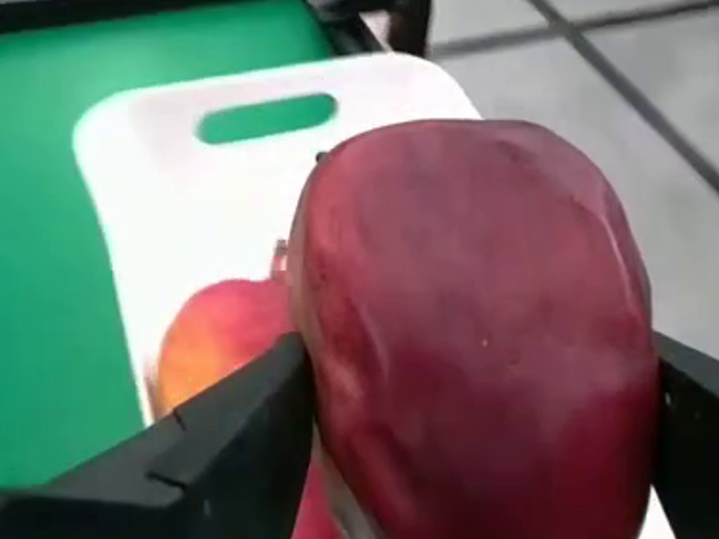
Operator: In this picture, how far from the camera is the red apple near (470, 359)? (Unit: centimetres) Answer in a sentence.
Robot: The red apple near (470, 359) has a depth from the camera of 8.2 centimeters.
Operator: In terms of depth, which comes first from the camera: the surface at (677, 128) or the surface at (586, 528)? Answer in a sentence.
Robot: Comparing the surface at (677, 128) with the surface at (586, 528), the nearer to the camera is the surface at (586, 528).
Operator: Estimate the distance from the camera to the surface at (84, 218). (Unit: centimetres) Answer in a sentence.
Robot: The surface at (84, 218) has a depth from the camera of 35.0 centimeters.
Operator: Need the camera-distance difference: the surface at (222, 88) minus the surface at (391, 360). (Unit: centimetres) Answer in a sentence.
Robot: The surface at (222, 88) is more remote from the camera than the surface at (391, 360) by 22.8 centimeters.
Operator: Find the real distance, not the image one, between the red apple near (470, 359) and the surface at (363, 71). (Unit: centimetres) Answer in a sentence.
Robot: The distance separating the red apple near (470, 359) and the surface at (363, 71) is roughly 28.4 centimeters.
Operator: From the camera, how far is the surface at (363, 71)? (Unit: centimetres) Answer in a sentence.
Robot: The range from the camera to the surface at (363, 71) is 34.0 centimeters.
